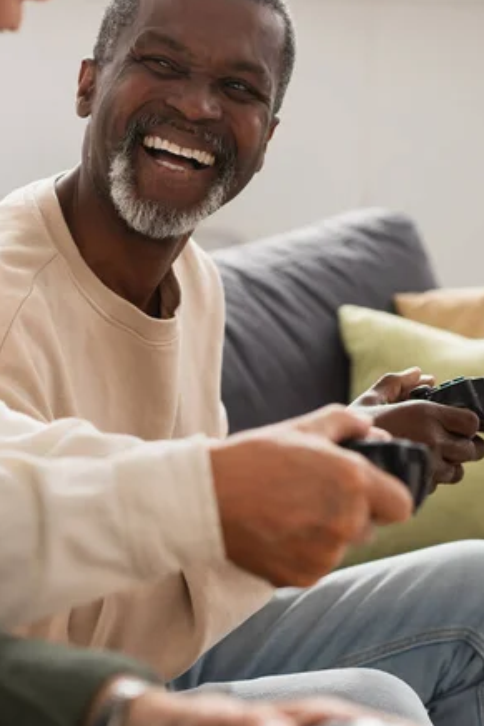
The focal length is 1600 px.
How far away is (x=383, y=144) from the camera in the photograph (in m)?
3.45

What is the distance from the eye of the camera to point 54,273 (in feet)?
5.38

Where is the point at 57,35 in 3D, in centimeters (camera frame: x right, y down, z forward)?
(-37, -66, 323)

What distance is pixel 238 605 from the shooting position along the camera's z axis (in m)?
1.49

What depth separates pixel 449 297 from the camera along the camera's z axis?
2.65 m

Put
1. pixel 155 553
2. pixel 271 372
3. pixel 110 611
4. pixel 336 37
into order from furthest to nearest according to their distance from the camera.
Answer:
pixel 336 37 → pixel 271 372 → pixel 110 611 → pixel 155 553

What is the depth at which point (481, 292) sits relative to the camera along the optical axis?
2.68 metres

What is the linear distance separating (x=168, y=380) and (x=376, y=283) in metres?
0.97

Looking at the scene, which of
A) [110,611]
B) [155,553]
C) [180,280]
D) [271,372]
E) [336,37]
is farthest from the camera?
[336,37]

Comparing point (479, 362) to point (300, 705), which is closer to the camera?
point (300, 705)

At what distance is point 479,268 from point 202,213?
70.7 inches

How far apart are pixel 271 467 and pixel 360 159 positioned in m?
2.49

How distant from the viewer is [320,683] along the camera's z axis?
155 cm

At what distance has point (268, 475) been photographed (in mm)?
1008

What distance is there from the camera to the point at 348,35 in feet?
11.1

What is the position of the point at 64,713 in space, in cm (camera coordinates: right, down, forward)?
(-10, 20, 90)

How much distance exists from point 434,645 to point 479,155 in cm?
189

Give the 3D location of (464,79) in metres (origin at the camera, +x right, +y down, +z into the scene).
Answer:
(0.48, -0.61, 3.44)

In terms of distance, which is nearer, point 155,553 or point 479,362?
point 155,553

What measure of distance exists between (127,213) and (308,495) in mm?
773

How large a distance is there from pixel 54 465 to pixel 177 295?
2.64 ft

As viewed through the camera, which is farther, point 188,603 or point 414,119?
point 414,119

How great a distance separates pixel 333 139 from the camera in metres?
3.43
